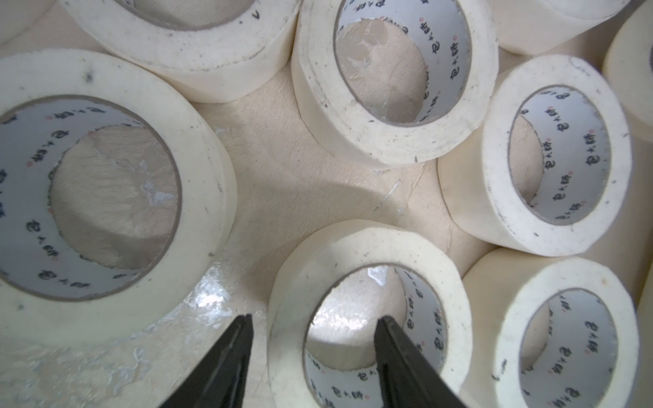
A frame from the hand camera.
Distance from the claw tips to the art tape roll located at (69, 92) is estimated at 14 cm.
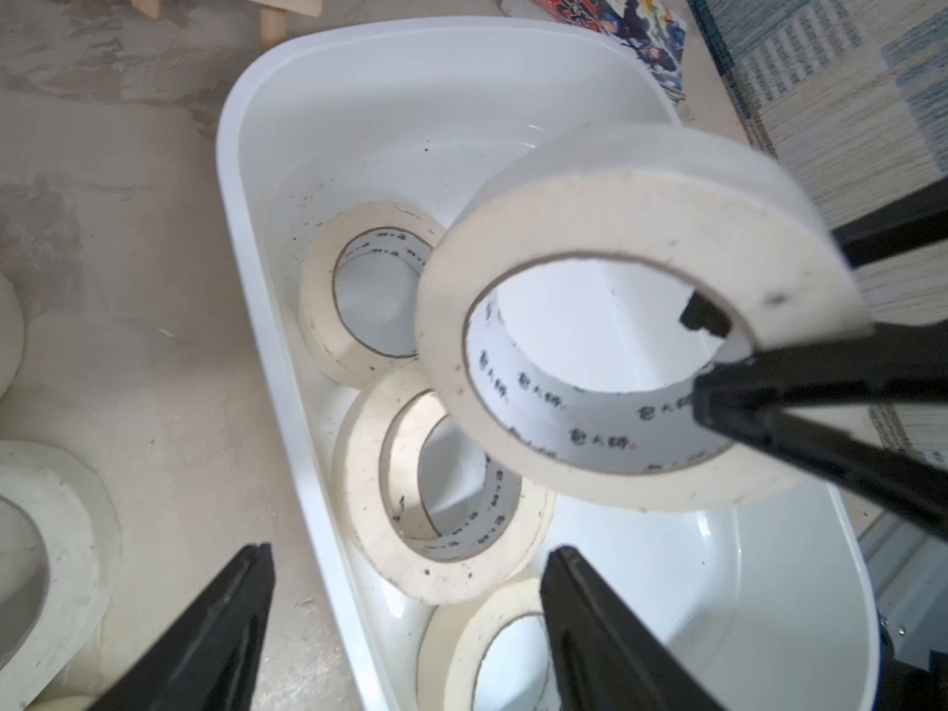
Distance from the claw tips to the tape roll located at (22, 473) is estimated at 20 cm.
